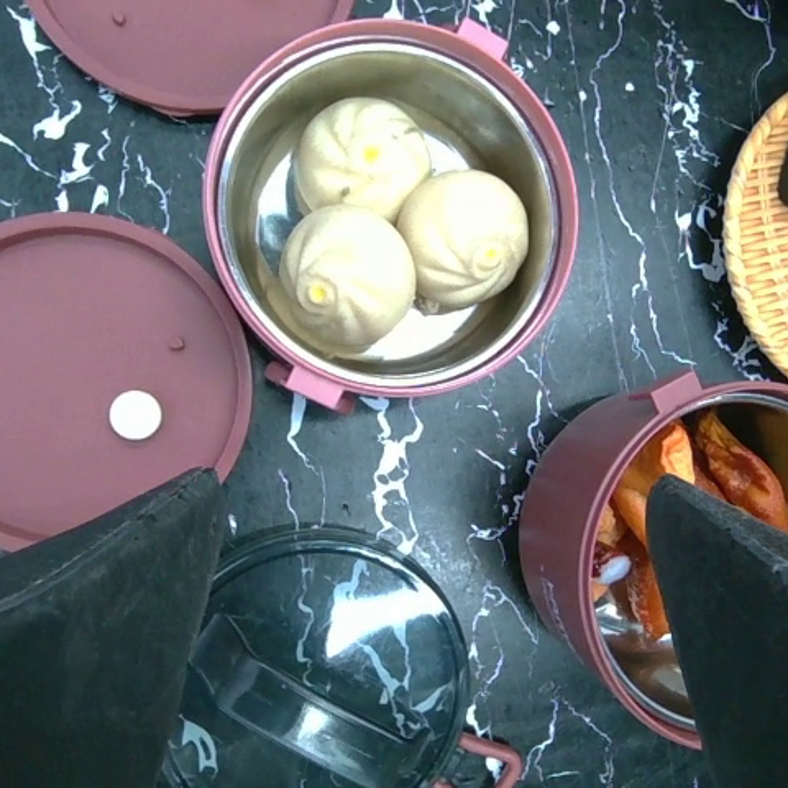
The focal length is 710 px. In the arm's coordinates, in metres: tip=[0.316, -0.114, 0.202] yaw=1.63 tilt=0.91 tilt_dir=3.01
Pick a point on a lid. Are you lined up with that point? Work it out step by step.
Lid: pixel (66, 373)
Where the gripper would land if lowered straight down: (343, 442)
Offset right in the image ~ -0.119 m
Offset up in the image ~ 0.031 m
Image right, in the arm's axes = (cos(yaw), sin(yaw)) = (cos(1.63), sin(1.63)) = (-0.059, 0.998)
Image up, in the arm's axes = (-sin(yaw), cos(yaw)) = (-0.998, -0.059)
Move = offset right * image right + offset up * image up = -0.119 * (-0.059, 0.998) + 0.031 * (-0.998, -0.059) = (-0.024, -0.121) m
New position = tip + move = (0.316, -0.114) + (-0.024, -0.121) = (0.292, -0.235) m
Distance to move = sqrt((-0.024)**2 + (-0.121)**2) = 0.123 m
Lined up (within 0.02 m)? 0.123 >= 0.02, so no
